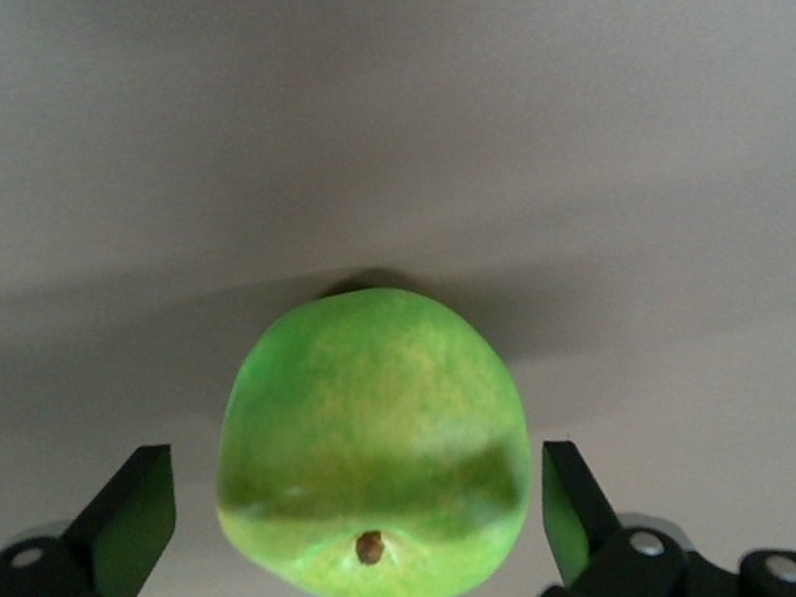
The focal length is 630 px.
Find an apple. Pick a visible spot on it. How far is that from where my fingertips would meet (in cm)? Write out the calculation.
Where the fingertips would meet: at (357, 454), depth ≈ 16.4 cm
Apple: at (375, 466), depth ≈ 13.4 cm
Ahead = object depth - fingertip depth = 13.4 - 16.4 = -3.0 cm
Right of the fingertips ≈ 0.6 cm
Down from the fingertips ≈ -0.8 cm
Distance = √(ahead² + right² + down²) = √((-3.0)² + 0.6² + (-0.8)²) = 3.2 cm
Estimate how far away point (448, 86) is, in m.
0.156
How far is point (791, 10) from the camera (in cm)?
14.9
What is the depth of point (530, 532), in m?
0.257
